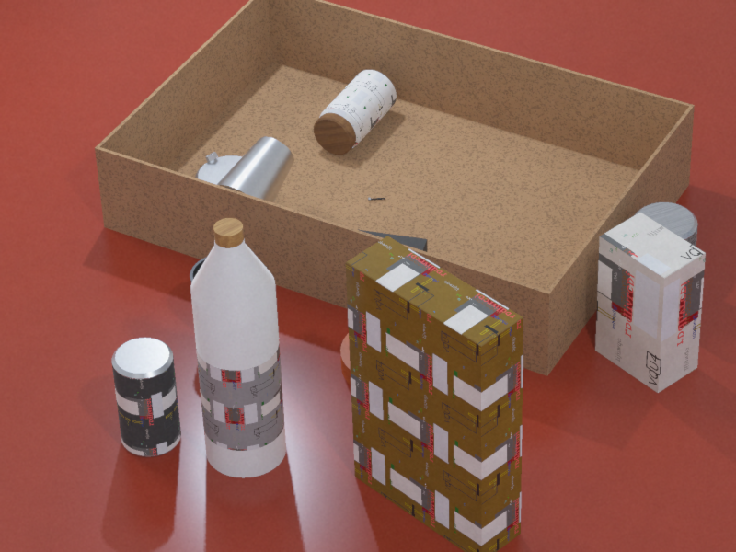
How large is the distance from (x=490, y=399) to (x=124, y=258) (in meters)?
0.698

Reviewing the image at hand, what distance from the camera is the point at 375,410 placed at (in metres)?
2.646

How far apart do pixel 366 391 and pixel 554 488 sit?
0.793ft

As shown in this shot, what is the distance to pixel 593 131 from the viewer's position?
3.149 metres

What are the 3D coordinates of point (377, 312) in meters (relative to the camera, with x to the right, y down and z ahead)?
(0.010, 0.037, 2.554)

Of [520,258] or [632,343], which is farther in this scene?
[520,258]

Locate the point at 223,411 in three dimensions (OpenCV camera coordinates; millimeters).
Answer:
(-154, 144, 2691)

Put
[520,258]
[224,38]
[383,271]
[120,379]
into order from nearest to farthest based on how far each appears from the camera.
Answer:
[383,271] → [120,379] → [520,258] → [224,38]

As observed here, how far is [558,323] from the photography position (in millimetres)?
2843

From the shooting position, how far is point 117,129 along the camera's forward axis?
10.002ft

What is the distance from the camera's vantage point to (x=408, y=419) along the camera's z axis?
260.7 centimetres

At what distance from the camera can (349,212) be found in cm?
309.9

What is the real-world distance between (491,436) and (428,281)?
169 mm

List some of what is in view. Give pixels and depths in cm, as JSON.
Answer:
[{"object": "cup", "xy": [260, 169], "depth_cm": 302.9}, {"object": "can", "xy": [146, 396], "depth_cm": 271.6}]

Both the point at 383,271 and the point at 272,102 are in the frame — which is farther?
the point at 272,102

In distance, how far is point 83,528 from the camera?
2.694 m

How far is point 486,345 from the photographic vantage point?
2454mm

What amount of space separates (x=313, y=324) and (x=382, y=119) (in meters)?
0.408
